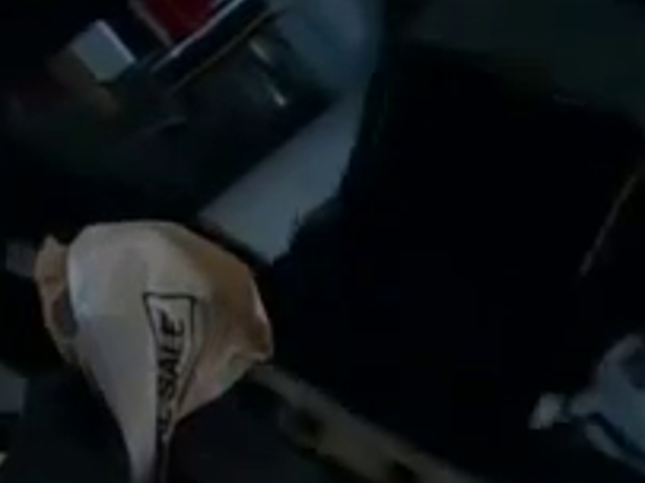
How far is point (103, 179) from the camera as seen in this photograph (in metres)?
0.21

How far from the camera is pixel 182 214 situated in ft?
0.68

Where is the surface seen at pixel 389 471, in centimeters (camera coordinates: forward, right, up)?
(19.4, 1.1, -4.2)

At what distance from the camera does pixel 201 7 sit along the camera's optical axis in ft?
14.02

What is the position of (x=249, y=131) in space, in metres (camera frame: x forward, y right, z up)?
(4.770, -0.344, 0.497)

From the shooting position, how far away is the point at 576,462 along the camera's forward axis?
188mm

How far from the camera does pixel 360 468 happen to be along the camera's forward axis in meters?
0.20

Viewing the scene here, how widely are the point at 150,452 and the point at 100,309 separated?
14 millimetres

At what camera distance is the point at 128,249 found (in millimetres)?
99

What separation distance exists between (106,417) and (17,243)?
0.456ft

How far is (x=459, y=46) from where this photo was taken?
0.18 m

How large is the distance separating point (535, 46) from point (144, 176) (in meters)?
0.08

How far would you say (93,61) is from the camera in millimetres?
2473

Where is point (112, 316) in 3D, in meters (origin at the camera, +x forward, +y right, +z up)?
(0.092, -0.019, -0.007)

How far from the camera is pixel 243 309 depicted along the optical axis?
105 millimetres
